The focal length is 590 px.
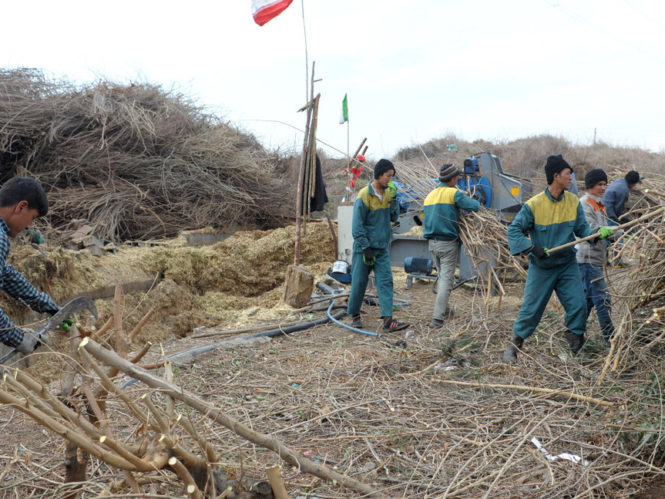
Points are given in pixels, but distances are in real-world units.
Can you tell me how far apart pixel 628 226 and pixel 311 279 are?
168 inches

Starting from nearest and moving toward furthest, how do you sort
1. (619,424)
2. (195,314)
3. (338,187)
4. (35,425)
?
(619,424)
(35,425)
(195,314)
(338,187)

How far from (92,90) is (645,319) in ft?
34.5

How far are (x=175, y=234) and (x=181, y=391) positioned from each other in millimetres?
8567

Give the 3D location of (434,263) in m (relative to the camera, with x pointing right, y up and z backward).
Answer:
(1.53, -0.21, -8.73)

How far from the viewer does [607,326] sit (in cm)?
527

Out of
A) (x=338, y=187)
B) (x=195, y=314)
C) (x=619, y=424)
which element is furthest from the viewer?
(x=338, y=187)

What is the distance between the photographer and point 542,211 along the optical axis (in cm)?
510

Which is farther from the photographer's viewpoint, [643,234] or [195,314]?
[195,314]

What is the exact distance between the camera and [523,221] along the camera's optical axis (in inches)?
201

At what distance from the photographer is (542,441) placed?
12.1ft

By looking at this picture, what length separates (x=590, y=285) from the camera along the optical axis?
553 cm

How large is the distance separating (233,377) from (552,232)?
3.09 metres

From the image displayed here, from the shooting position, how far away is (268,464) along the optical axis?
354 cm

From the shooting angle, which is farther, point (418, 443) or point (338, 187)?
point (338, 187)

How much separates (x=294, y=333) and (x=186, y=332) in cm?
240

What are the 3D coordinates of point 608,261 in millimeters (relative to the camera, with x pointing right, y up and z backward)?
(2531, -115, -5196)

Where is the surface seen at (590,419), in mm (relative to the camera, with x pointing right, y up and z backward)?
(1748, -1154, -3874)

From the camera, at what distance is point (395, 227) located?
366 inches

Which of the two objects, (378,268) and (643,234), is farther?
(378,268)

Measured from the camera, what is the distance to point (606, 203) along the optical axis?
21.5 feet

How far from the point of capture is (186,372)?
212 inches

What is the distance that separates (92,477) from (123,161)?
8.33m
